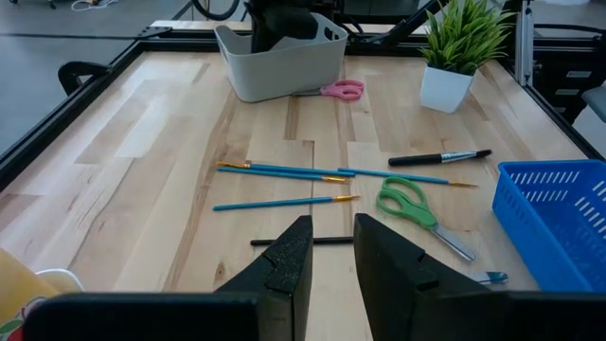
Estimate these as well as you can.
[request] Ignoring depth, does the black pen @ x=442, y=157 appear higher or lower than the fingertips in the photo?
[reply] Higher.
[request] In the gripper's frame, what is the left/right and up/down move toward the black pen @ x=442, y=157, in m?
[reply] right 0.163, down 0.058
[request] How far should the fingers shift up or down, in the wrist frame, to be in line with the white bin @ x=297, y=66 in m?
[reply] up 0.049
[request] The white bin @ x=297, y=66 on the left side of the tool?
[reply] Yep.
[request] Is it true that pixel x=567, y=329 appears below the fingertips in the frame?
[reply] Yep.
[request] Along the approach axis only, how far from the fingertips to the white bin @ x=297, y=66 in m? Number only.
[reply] 0.406
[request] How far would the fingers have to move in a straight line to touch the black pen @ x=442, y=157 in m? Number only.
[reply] 0.327
